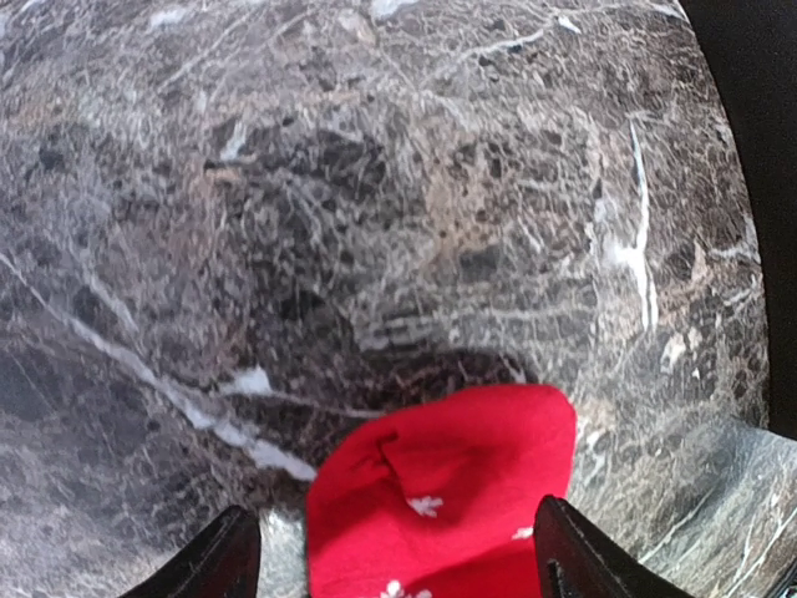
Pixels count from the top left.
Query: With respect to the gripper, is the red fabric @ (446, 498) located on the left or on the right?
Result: right
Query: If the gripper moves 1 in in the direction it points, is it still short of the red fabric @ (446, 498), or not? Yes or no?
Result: No.
